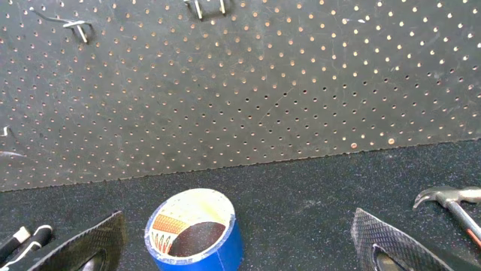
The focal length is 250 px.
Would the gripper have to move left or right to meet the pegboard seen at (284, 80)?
right
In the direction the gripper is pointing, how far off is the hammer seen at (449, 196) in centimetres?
12.7 centimeters
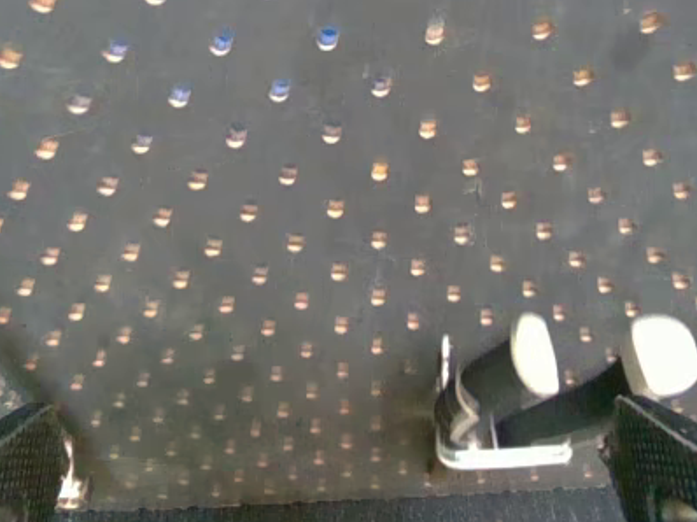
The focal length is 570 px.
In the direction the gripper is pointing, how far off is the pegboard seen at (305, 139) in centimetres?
7.5 centimeters
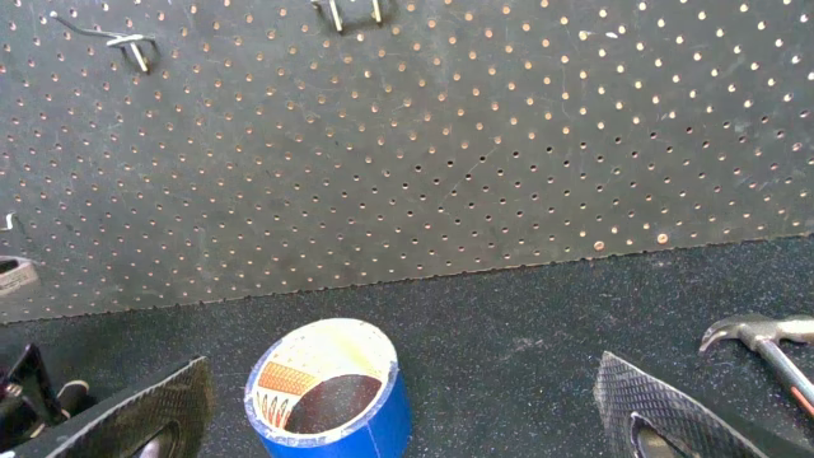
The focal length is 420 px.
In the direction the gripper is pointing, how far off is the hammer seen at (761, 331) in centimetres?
12.7 centimeters
